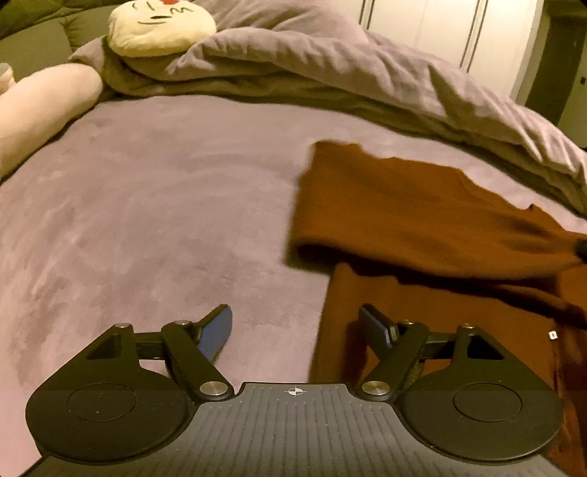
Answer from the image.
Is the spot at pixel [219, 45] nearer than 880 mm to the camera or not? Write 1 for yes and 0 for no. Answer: 1
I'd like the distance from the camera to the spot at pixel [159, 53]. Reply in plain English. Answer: The camera sees the spot at pixel [159, 53] at a depth of 388 mm.
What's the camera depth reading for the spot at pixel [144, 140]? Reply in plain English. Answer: The estimated depth of the spot at pixel [144, 140] from the camera is 314 mm.
